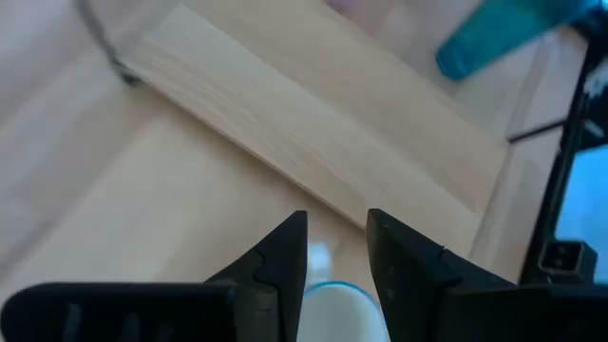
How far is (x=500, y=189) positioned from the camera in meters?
0.416

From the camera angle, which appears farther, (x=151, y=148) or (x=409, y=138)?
(x=409, y=138)

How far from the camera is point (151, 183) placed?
0.293 m

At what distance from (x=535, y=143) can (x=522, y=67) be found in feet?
0.427

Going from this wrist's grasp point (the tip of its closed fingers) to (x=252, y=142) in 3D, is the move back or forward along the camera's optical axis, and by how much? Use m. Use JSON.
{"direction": "forward", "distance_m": 0.176}

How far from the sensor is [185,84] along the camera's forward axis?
28.0 centimetres

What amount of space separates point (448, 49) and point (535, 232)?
0.276m

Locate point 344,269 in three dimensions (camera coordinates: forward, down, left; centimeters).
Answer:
(32.6, 10.1, -4.0)

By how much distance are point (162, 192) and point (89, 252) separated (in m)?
0.077

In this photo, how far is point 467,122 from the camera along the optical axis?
36.7cm

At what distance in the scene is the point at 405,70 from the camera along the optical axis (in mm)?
359

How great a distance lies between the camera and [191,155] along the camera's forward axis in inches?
12.20

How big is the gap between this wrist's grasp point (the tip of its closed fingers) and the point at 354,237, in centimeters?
23.8

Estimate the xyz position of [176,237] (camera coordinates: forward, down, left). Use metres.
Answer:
(0.288, 0.059, 0.123)

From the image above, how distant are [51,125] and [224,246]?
7.63 inches

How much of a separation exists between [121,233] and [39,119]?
0.424ft

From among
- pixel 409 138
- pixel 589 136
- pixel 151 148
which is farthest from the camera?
pixel 589 136

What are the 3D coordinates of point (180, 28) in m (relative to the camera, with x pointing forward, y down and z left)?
(0.291, -0.140, 0.120)

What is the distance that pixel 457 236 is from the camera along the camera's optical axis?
324mm

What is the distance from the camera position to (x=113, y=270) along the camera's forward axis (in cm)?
26.7

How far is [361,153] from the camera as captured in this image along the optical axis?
31.6 centimetres

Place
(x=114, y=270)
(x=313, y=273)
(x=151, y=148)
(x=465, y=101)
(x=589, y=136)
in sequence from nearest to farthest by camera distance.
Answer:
(x=313, y=273) < (x=114, y=270) < (x=151, y=148) < (x=465, y=101) < (x=589, y=136)

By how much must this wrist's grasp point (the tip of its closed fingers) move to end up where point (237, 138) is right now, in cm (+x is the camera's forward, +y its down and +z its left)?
(17.3, -5.2, 7.4)

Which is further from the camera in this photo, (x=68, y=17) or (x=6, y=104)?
(x=68, y=17)

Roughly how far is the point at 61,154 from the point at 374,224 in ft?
1.005

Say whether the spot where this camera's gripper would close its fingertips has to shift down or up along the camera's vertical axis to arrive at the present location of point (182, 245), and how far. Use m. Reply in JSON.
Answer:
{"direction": "down", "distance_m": 0.048}
